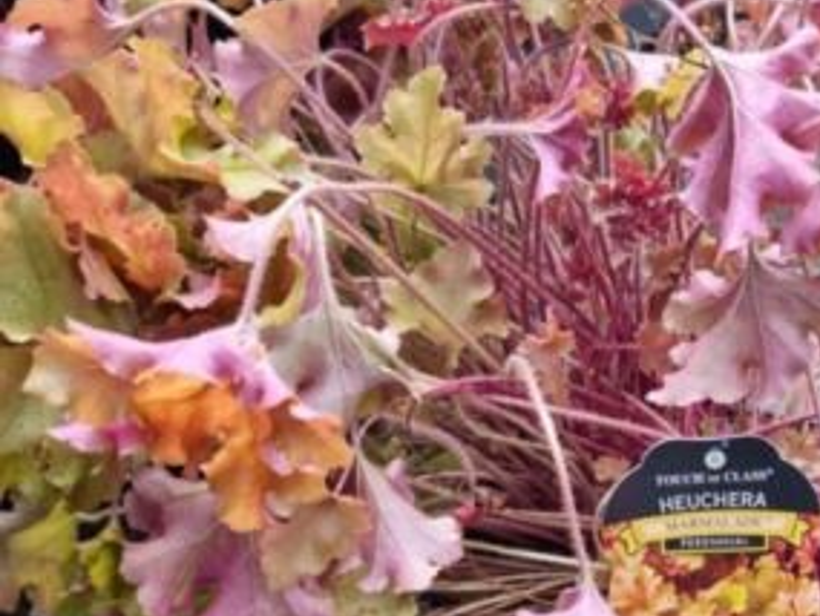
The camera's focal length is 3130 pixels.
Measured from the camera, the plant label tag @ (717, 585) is 92 cm away.
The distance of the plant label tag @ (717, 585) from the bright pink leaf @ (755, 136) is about 14 cm.
